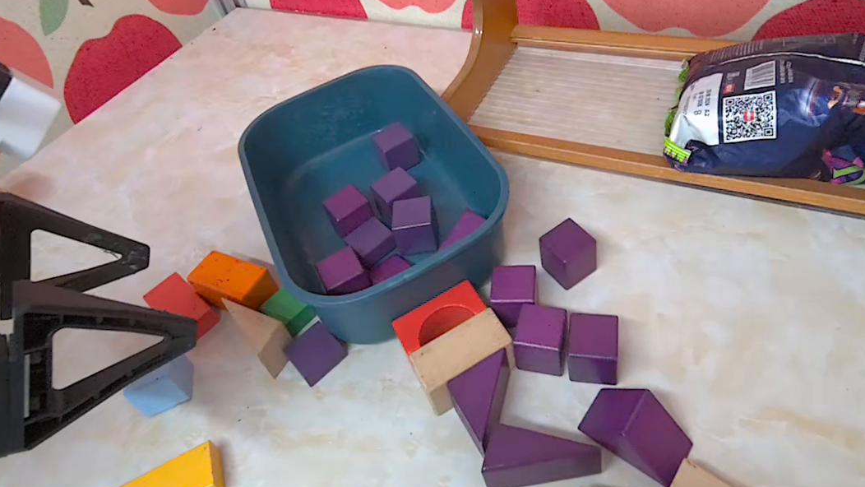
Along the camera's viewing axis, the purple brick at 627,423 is 29 cm out.
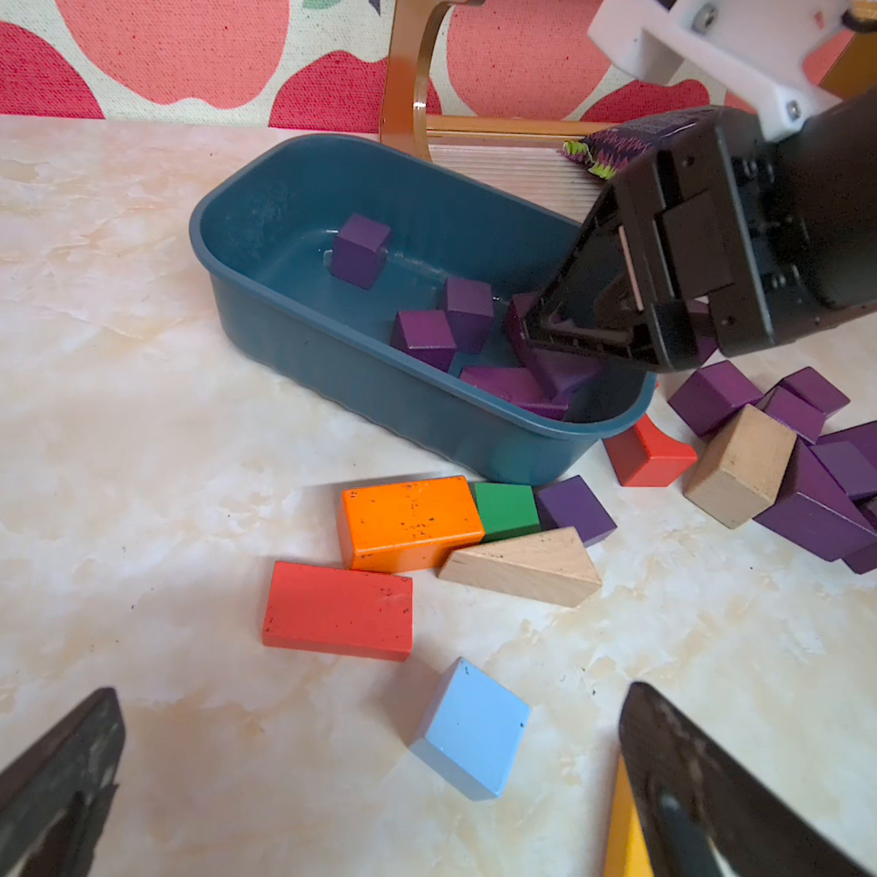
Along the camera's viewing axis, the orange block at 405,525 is 21 cm out.
